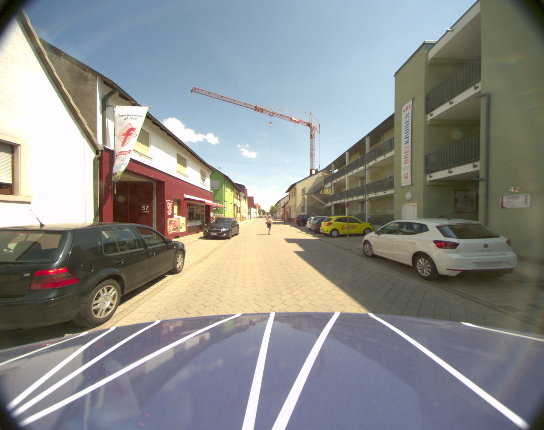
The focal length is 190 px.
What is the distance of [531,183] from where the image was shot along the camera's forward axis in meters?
5.76

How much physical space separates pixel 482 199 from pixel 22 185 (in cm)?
1421

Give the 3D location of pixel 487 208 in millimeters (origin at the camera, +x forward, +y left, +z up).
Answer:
(6816, -7659, 294)

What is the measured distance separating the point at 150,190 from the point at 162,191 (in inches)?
24.0

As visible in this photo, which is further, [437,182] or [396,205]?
[396,205]

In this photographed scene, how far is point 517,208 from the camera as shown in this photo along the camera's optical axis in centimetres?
606

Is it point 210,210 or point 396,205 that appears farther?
point 210,210

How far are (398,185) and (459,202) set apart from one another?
9.54 ft

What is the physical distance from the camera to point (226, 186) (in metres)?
29.0

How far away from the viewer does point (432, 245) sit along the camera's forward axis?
4.42m

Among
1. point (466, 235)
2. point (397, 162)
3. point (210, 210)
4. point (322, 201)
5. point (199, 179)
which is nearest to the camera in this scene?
point (466, 235)

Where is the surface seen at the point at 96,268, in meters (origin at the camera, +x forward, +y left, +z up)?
(2.80, 2.58, -0.75)

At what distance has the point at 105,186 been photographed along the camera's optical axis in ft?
23.2

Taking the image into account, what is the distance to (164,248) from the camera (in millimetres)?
4477

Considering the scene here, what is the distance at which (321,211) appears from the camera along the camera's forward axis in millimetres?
34215

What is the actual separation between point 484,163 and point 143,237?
11.2 meters

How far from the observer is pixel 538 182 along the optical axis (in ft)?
18.4

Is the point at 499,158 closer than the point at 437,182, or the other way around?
the point at 499,158

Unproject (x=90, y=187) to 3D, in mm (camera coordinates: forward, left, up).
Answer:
(6612, 6305, 1015)

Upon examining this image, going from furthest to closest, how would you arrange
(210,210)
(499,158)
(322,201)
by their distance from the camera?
(322,201) → (210,210) → (499,158)

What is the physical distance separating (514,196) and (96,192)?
14.2 metres

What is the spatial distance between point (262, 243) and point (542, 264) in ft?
34.3

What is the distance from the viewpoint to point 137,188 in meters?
10.9
